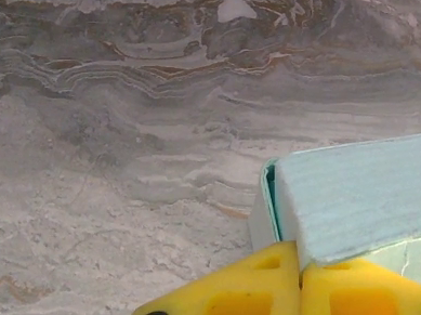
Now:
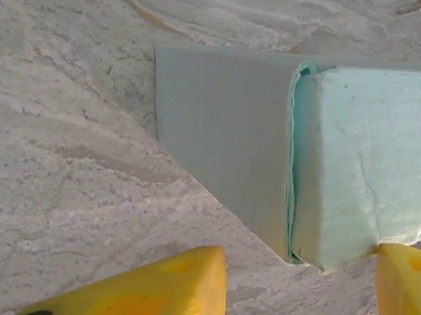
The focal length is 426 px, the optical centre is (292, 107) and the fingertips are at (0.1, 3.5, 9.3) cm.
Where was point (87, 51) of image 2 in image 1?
[189, 252]
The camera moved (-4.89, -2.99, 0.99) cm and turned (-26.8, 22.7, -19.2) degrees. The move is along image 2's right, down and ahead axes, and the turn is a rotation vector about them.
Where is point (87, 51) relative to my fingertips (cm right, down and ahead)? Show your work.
In image 1: (189, 252)
Lens distortion: small
With the camera's turn undone = (189, 252) rotated by (26.8, -22.7, 19.2) degrees = (-31, -26)
Parallax in x = -31 - 87 = -118 px
Pixels from centre = -31 - 292 = -323 px
Depth = (focal length × move right - pixels from centre × move ahead) / parallax = (426 × (-4.89) - (-323) × 0.99) / (-118) = (-2083.14 - (-319.77)) / (-118) = -1763.37 / (-118) = 14.9 cm
Right of the camera = (x - centre x) × depth / focal length = (87 - 292) × 14.9 / 426 = -7.2 cm
Down from the camera = (y - centre y) × depth / focal length = (51 - 107) × 14.9 / 426 = -2.0 cm
From the fingertips = (right, down, depth) - fingertips = (-7.2, -2.0, 14.9) - (0.1, 3.5, 9.3) = (-7.3, -5.5, 5.6) cm
Is that point where the fingertips would close? no
